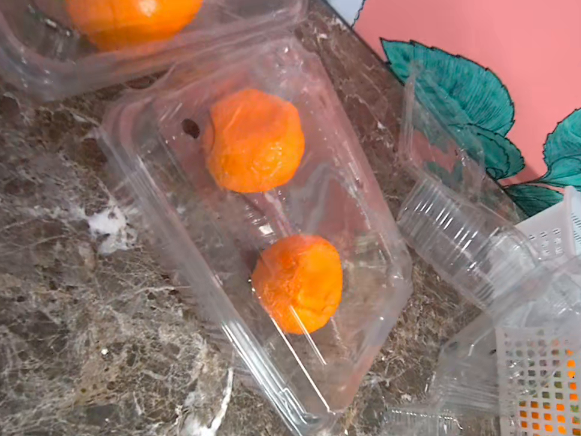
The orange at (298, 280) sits 0.23 m from the camera.
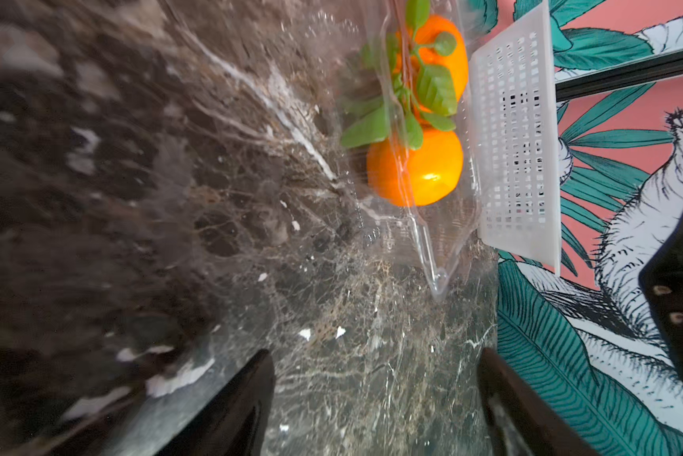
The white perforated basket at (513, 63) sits 0.35 m from the camera.
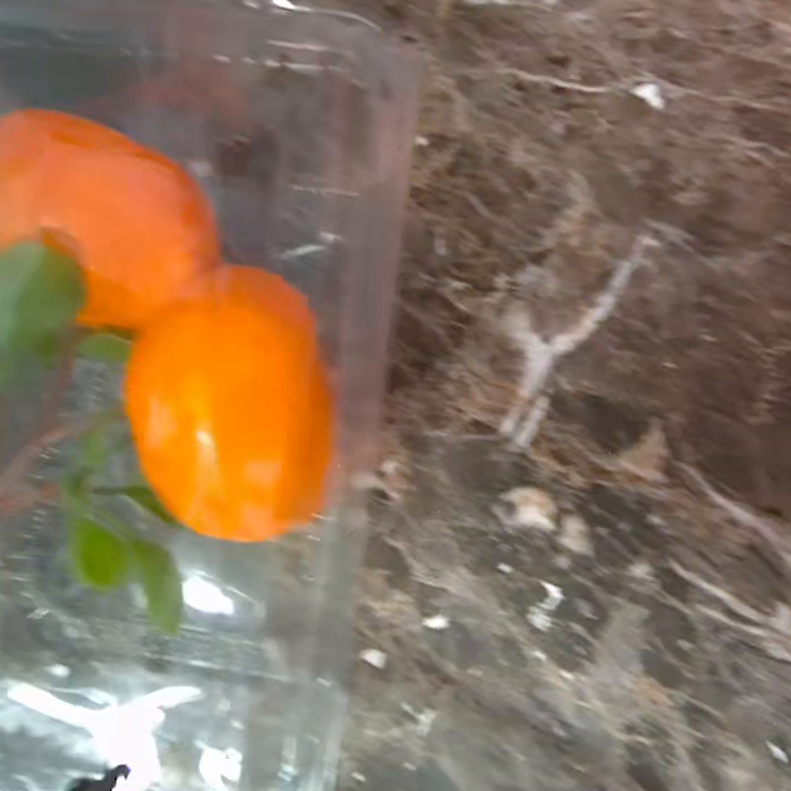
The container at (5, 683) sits 0.21 m from the camera.
